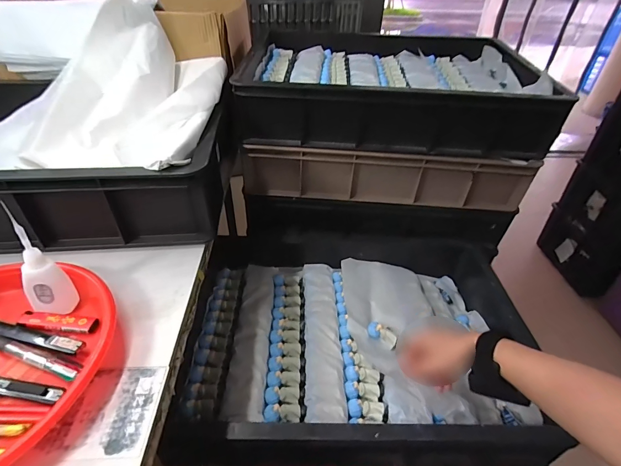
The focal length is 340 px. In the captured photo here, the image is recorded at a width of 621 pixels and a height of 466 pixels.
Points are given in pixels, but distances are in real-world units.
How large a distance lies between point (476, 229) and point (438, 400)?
16.15 inches

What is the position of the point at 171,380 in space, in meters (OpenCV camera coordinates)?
(-0.142, 0.150, 0.347)

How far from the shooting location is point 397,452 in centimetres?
51.1

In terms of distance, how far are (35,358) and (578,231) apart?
180.5 cm

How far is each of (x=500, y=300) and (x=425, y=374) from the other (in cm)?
25.8

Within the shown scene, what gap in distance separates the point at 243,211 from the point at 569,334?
1508 mm

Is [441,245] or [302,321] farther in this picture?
[441,245]

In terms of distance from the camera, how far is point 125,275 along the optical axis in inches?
17.00

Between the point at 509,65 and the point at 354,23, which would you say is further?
the point at 354,23

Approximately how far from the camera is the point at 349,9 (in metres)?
1.848

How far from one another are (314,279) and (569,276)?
1381mm

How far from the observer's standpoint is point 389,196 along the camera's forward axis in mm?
715

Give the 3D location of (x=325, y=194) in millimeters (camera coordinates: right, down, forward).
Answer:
(32, -82, 730)

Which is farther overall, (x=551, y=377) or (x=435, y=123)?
(x=435, y=123)

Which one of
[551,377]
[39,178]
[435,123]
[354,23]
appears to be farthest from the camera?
[354,23]

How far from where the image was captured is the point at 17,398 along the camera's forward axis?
1.006ft

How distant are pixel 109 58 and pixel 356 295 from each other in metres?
0.603

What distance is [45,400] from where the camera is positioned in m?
0.304

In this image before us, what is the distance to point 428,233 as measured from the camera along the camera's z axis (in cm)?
75.2

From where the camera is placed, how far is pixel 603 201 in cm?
130.2

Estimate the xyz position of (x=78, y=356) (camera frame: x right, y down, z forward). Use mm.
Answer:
(-229, 122, 336)

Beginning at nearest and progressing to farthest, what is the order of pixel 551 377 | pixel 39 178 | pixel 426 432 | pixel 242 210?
1. pixel 551 377
2. pixel 39 178
3. pixel 426 432
4. pixel 242 210

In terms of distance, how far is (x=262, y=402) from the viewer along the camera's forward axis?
523 millimetres
